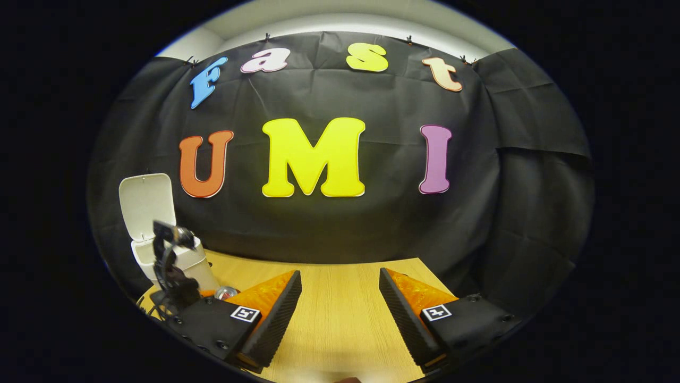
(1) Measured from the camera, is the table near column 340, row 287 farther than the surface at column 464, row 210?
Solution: No.
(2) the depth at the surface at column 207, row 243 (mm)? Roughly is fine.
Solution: 652 mm.
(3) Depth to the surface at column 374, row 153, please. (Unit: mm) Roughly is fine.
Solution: 631 mm.
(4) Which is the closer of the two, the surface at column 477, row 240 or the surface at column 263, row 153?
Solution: The surface at column 263, row 153.
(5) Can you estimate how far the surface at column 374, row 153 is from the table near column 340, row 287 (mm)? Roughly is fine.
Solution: 614 mm.
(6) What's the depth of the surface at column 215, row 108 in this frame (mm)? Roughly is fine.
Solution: 533 mm.
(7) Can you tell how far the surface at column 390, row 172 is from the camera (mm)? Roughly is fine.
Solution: 651 mm.
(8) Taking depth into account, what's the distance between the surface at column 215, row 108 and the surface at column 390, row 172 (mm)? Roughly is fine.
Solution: 894 mm.
